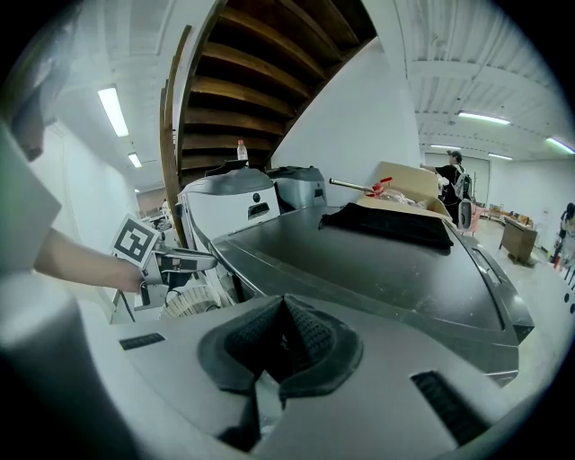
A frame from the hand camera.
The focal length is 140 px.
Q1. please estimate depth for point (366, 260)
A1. 20.4 cm

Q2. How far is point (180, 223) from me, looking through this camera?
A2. 124.6 cm

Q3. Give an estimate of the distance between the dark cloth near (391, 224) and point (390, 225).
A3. 2.0 cm

